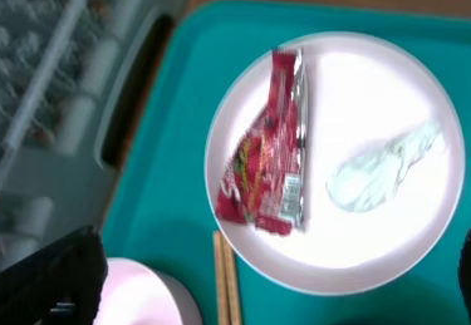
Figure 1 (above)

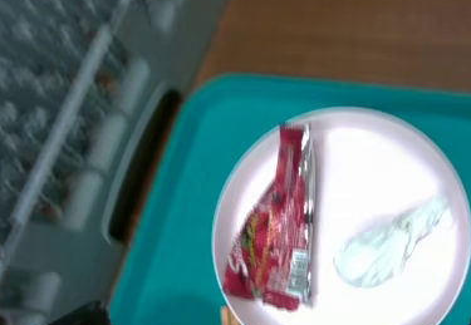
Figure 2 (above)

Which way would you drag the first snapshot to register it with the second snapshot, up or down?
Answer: Down.
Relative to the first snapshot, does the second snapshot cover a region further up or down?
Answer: Up.
